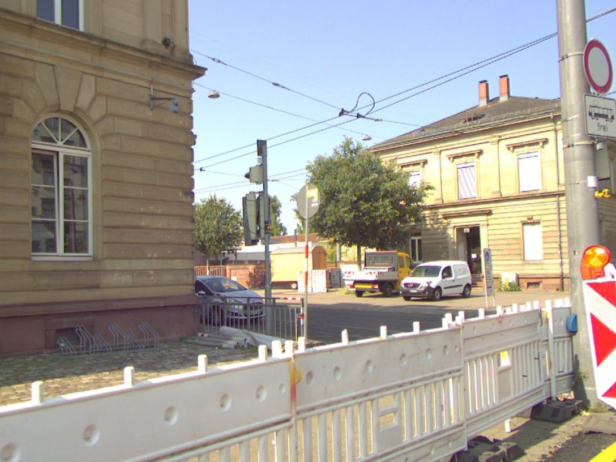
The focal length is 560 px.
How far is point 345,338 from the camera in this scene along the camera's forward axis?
1273 cm

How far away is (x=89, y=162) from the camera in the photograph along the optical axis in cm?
1074

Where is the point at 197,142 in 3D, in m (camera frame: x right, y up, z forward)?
(-2.76, 2.13, 13.77)

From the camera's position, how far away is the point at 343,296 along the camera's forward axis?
104 ft

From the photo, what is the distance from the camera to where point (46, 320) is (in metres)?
9.45

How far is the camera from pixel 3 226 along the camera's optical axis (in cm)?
898

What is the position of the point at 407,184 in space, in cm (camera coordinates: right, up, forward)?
(541, 252, 3316)

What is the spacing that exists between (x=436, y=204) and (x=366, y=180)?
7.63 metres

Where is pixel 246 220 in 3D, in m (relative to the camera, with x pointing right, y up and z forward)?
(-1.58, 0.25, 14.10)

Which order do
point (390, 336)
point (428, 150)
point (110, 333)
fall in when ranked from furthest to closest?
1. point (428, 150)
2. point (390, 336)
3. point (110, 333)

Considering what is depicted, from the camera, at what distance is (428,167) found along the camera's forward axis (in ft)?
129

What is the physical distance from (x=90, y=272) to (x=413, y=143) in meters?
32.1

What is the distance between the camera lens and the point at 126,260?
10.9 m

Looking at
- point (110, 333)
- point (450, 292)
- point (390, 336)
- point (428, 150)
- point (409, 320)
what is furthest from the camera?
point (428, 150)

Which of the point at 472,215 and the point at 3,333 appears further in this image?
the point at 472,215

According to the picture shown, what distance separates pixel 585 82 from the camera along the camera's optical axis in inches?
265

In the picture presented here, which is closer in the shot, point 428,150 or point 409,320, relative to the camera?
point 409,320

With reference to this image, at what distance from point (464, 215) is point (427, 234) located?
3462 mm

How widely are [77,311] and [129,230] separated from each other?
1.95 m

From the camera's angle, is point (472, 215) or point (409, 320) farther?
point (472, 215)

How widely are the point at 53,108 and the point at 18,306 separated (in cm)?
362

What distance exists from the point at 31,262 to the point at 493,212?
31.4 meters

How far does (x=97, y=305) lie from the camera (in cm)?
1023
